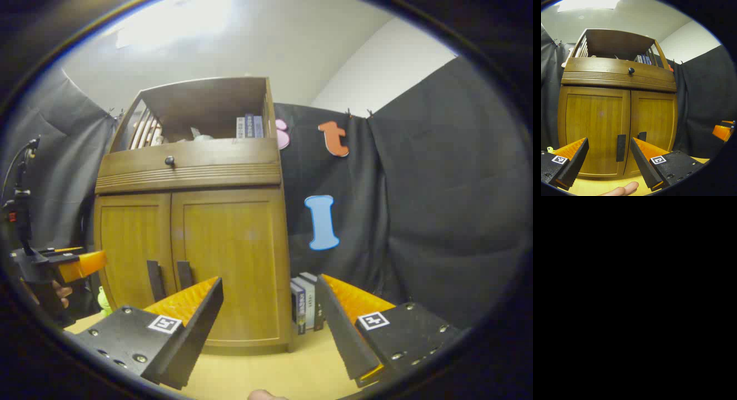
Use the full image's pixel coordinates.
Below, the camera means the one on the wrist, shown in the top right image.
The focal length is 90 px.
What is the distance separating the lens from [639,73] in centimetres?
37.1

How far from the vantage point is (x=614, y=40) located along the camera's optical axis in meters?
0.575

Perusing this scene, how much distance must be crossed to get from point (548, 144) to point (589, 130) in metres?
0.635

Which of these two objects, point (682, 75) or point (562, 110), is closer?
point (562, 110)

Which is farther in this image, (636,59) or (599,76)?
(636,59)

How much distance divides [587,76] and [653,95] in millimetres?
285

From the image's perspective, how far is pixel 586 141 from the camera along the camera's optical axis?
112 millimetres

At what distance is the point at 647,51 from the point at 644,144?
87.1 centimetres

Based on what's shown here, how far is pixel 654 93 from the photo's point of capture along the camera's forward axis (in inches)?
15.47

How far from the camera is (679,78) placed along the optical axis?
3.890 feet

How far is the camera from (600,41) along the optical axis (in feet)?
1.799

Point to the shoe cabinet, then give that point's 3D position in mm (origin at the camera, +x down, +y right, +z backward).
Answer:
(618, 120), at (88, -69, -293)

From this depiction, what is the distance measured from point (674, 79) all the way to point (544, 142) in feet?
3.576

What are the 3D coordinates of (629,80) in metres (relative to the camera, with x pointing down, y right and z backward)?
(-0.080, -0.035, -0.340)

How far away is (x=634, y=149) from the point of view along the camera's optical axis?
123mm

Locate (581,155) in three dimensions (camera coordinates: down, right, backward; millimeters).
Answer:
(92, -69, -75)

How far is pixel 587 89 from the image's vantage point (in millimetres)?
260

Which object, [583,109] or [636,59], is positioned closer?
[583,109]
